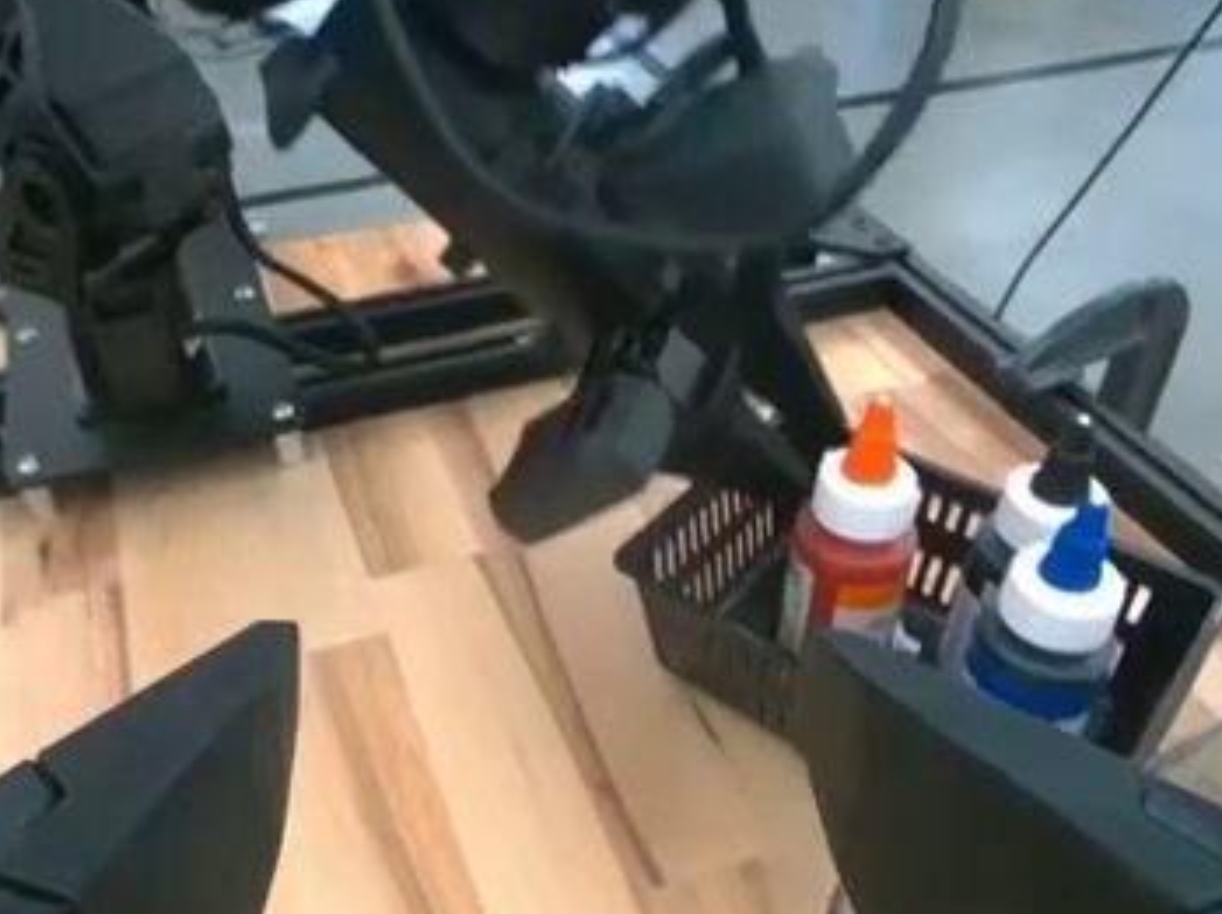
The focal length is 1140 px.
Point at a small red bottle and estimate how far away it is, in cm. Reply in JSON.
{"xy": [859, 520], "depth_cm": 31.6}
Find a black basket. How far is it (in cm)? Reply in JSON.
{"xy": [702, 558], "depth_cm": 40.0}
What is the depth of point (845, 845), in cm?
9.5
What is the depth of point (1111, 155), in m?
2.582
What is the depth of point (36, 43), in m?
0.385
